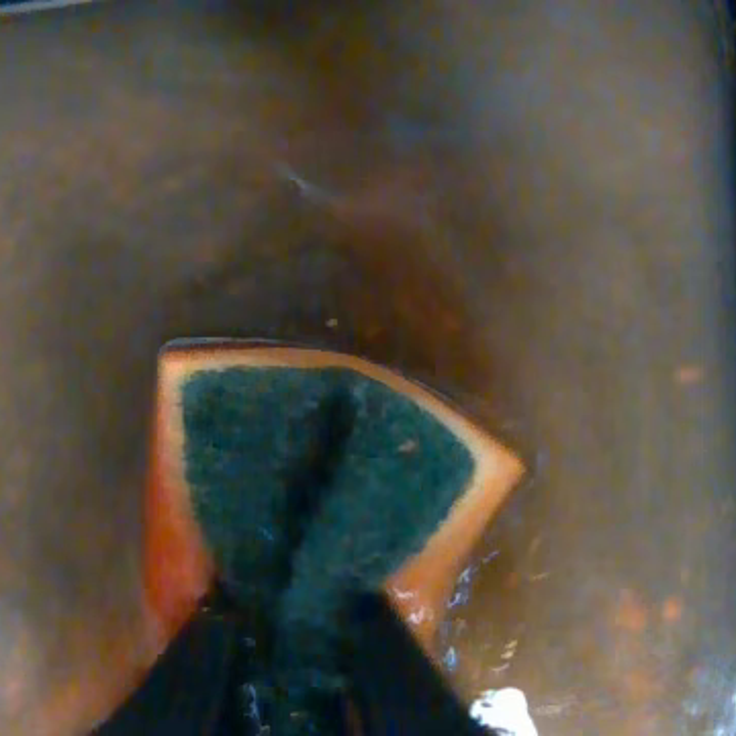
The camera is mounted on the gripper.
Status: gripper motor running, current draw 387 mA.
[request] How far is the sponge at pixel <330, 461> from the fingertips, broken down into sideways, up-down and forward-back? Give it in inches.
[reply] 0.2 inches to the right; 1.0 inches up; 0.0 inches back
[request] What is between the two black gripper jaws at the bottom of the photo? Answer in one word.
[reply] Sponge
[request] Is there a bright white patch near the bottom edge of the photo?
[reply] Yes, there is a bright white patch near the bottom edge.
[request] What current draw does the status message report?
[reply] The reported current draw is 387 mA.
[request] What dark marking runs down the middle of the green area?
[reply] A dark, slanting crease
